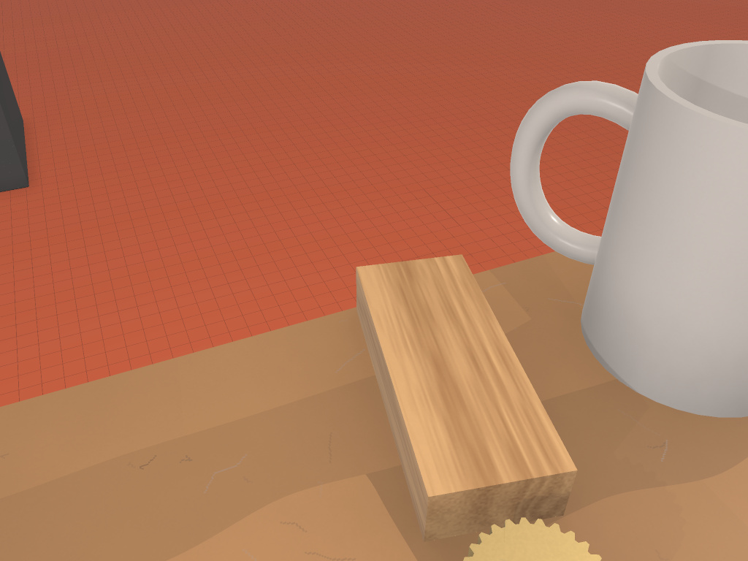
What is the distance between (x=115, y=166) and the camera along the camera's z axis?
220.7 centimetres

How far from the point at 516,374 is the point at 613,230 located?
0.053 m

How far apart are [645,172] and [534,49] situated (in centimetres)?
320.6

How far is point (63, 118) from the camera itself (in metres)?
2.493

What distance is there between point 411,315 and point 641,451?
0.250 feet

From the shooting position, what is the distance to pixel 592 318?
0.219 meters

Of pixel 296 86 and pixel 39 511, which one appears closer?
pixel 39 511

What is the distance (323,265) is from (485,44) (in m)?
1.889

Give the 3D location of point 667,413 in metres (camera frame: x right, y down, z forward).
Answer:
(0.088, 0.040, 0.201)

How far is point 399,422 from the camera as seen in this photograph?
18.2 centimetres

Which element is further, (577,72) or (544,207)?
(577,72)

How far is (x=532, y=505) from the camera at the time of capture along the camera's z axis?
0.168m

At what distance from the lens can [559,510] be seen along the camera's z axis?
0.172 meters

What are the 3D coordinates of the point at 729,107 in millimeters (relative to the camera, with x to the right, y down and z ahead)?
(111, -54, 210)

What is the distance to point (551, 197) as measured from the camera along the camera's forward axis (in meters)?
2.069

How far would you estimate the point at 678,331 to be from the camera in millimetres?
188

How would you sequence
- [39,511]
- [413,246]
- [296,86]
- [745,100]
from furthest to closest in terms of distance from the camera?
1. [296,86]
2. [413,246]
3. [745,100]
4. [39,511]
